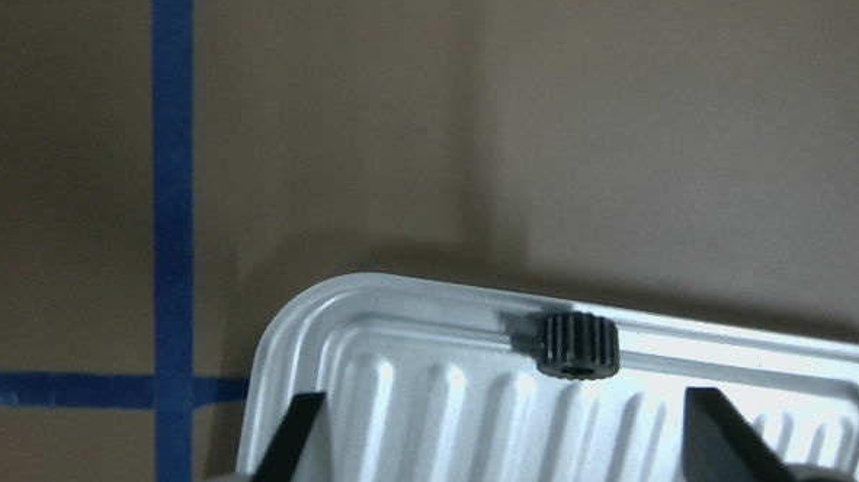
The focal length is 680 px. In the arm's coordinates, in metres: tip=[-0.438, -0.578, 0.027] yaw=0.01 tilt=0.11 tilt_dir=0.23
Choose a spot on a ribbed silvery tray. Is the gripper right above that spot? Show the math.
Ribbed silvery tray: pixel (448, 424)
Going straight down, the gripper lands at: (485, 369)
Gap right in the picture ~ -0.011 m
Gap up in the picture ~ -0.016 m
Picture right, in the arm's axes = (cos(yaw), sin(yaw)) = (cos(0.01), sin(0.01)) = (1.000, 0.010)
Picture up, in the arm's axes = (-sin(yaw), cos(yaw)) = (-0.010, 1.000)
Move = gap right * picture right + gap up * picture up = -0.011 * (1.000, 0.010) + (-0.016) * (-0.010, 1.000) = (-0.011, -0.016) m
New position = tip + move = (-0.438, -0.578) + (-0.011, -0.016) = (-0.449, -0.594) m
Distance to move = sqrt((-0.011)**2 + (-0.016)**2) = 0.019 m
Lined up (within 0.02 m)? 0.019 < 0.02, so yes
